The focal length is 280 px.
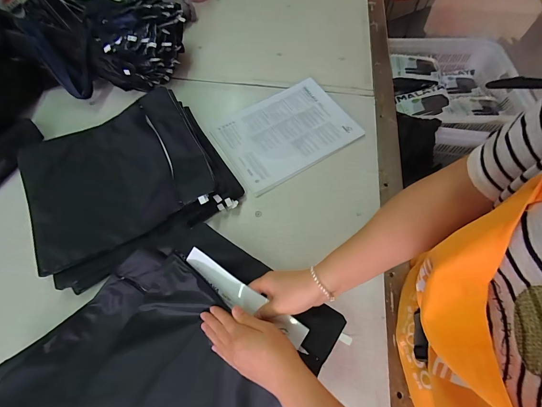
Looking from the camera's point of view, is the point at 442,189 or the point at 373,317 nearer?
the point at 442,189

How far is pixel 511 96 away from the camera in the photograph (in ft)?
4.54

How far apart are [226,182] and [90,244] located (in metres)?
0.26

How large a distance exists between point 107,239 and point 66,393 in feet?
0.76

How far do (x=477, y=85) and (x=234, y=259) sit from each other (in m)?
1.78

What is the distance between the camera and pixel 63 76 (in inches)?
24.10

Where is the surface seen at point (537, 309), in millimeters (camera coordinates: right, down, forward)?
(185, 73, 194)

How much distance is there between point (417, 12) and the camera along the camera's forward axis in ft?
7.03

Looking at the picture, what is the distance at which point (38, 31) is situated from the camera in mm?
574

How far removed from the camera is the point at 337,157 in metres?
0.60

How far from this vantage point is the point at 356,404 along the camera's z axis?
409 millimetres

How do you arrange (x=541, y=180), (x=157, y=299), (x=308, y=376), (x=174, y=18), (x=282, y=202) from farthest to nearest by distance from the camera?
(x=174, y=18) > (x=282, y=202) > (x=157, y=299) > (x=308, y=376) > (x=541, y=180)

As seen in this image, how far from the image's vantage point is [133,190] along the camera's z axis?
1.803ft

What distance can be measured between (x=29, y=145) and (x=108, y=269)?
0.33 meters

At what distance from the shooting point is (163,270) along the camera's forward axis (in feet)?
1.44

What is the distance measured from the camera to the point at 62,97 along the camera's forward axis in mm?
675

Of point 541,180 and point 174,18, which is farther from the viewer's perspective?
point 174,18

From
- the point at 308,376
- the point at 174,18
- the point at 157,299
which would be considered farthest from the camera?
the point at 174,18

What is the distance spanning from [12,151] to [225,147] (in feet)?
1.40

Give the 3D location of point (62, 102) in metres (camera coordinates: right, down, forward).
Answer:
(-0.503, -0.243, 0.671)

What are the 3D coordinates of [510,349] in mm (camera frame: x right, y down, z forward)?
(178, 109, 207)

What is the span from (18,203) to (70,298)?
25.2cm

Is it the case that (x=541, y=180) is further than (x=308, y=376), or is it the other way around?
(x=308, y=376)
